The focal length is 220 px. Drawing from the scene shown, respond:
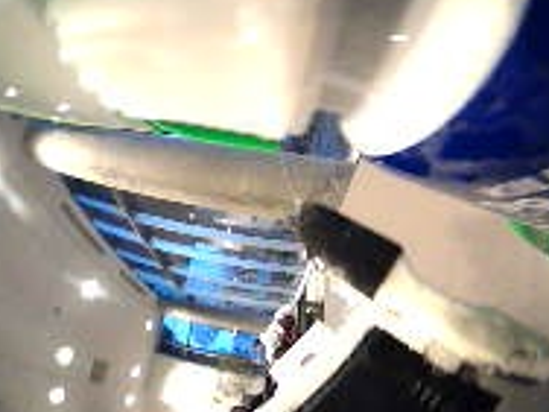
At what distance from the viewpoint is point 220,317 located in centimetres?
621.4

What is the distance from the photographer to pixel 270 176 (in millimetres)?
1667

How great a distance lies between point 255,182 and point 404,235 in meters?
1.394

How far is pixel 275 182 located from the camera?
1667 millimetres

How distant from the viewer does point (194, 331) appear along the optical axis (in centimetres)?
621.2

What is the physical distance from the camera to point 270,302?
5.574m

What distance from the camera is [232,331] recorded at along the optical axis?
6.213 m

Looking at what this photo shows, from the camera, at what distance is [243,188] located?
1.696m

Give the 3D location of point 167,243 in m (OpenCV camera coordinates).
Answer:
(-2.102, 0.800, 4.247)

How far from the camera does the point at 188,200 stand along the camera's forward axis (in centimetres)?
186.2

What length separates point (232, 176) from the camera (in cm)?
168.5

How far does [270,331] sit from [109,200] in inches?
146.51

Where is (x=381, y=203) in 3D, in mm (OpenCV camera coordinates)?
(240, 0, 469)

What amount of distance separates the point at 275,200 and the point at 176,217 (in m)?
2.597

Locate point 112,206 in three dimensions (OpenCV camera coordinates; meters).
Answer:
(-3.012, 0.124, 3.664)
